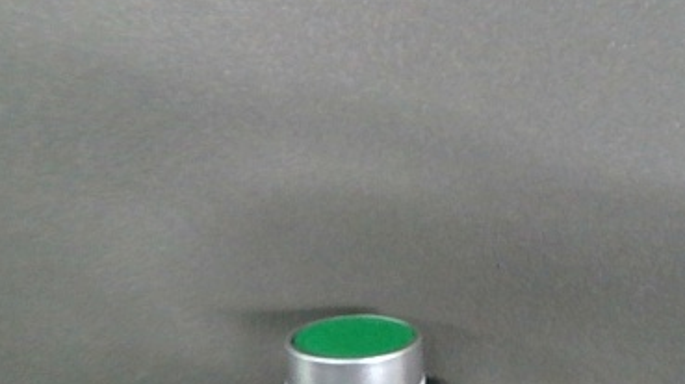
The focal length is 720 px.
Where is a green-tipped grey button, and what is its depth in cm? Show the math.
Pixel: (357, 373)
Endpoints: (288, 374), (424, 374)
Apparent size = 424 - 288 = 136 px
Real size ~ 2.6 cm
Depth = focal length * real size / apparent size = 720 * 2.6 / 136 = 13.8 cm
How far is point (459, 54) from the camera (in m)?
0.151
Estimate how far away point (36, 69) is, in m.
0.151
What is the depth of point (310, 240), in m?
0.158
